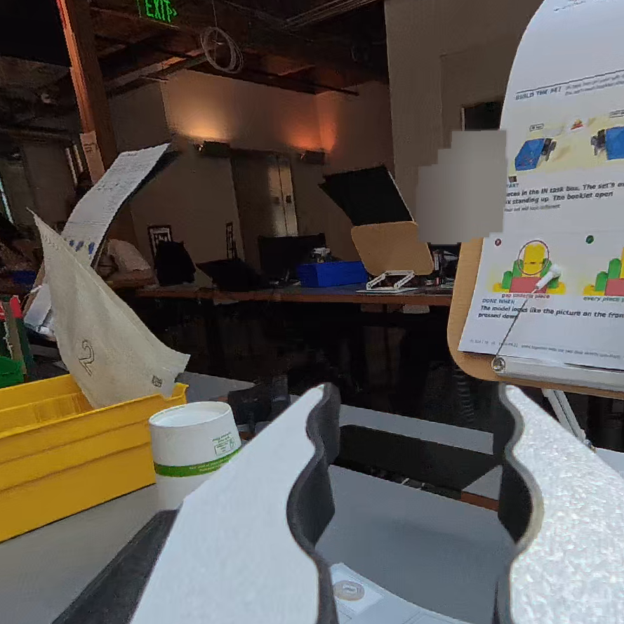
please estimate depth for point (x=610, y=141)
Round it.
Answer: The camera is 45 cm from point (x=610, y=141).
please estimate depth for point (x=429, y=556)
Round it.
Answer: The camera is 42 cm from point (x=429, y=556).
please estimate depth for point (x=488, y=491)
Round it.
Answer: The camera is 52 cm from point (x=488, y=491).
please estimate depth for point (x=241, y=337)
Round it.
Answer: The camera is 358 cm from point (x=241, y=337).
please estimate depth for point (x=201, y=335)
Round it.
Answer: The camera is 380 cm from point (x=201, y=335).
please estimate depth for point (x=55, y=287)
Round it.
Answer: The camera is 76 cm from point (x=55, y=287).
